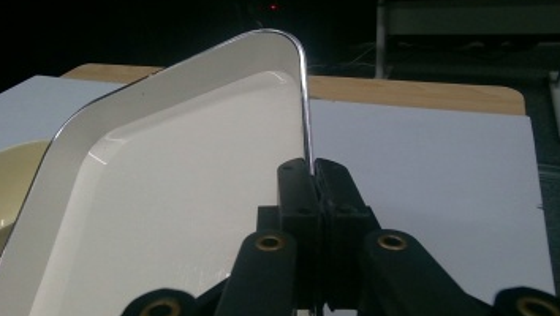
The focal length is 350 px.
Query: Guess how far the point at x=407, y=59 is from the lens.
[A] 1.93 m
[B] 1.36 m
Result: [A] 1.93 m
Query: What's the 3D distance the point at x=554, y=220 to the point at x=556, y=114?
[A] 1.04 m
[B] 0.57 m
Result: [B] 0.57 m
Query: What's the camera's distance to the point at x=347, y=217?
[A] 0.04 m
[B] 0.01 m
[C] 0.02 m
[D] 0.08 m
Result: [D] 0.08 m
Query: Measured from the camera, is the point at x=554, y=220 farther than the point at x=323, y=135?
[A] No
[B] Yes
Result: [B] Yes
